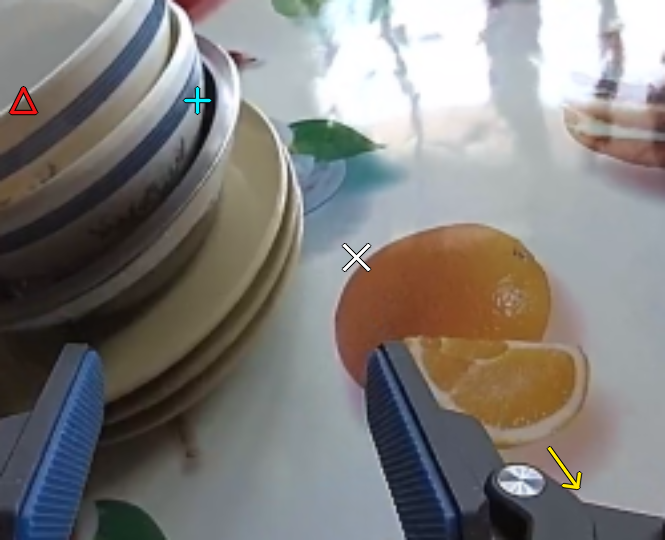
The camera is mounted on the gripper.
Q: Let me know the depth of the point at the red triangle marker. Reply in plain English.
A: The camera is separated from the point at the red triangle marker by 0.123 m.
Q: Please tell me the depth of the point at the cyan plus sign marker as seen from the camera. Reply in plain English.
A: The estimated depth of the point at the cyan plus sign marker from the camera is 0.173 m.
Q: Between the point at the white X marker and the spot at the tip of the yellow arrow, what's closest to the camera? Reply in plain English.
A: Of the point at the white X marker and the spot at the tip of the yellow arrow, nearest the camera position is the spot at the tip of the yellow arrow.
